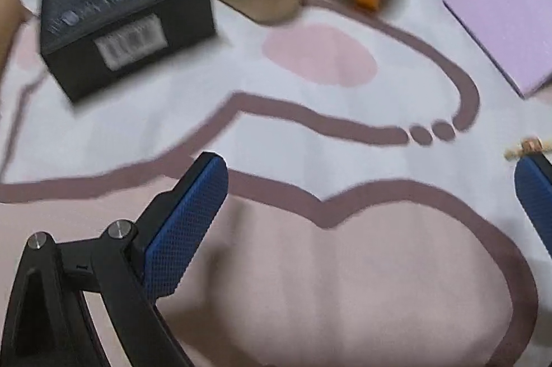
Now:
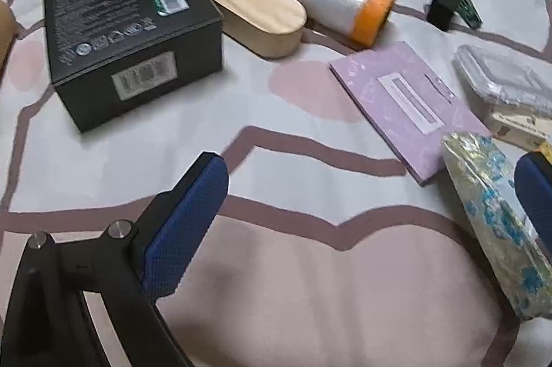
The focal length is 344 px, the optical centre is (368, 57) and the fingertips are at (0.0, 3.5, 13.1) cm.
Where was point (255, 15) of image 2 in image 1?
out of view
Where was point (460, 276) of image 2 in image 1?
[463, 262]
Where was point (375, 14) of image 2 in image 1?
out of view
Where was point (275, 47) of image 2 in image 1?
[271, 11]
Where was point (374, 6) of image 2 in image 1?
out of view
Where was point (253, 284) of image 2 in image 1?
[242, 259]
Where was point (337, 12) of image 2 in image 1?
out of view
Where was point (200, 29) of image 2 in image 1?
out of view
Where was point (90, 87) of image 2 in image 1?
[78, 57]
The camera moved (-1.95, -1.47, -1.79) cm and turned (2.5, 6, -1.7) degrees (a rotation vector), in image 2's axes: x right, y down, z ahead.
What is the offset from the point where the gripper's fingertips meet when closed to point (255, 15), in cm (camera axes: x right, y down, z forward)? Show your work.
Same point in image 1: out of view, so can't triangulate
Estimated depth: about 20.5 cm
Right of the camera: about -7.0 cm
Down from the camera: about -2.6 cm
From the fingertips = (right, down, depth) - fingertips = (-7.0, -2.6, 20.5) - (0.0, 3.5, 13.1) = (-7.0, -6.1, 7.4) cm
Between the fingers? no
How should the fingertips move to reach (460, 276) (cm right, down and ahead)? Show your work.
Same point in image 1: (463, 262)
Lens distortion: too large to triangulate
Estimated depth: about 13.5 cm
Right of the camera: about 4.4 cm
Down from the camera: about 10.4 cm
From the fingertips = (right, down, depth) - fingertips = (4.4, 10.4, 13.5) - (0.0, 3.5, 13.1) = (4.4, 6.9, 0.4) cm
Between the fingers? no
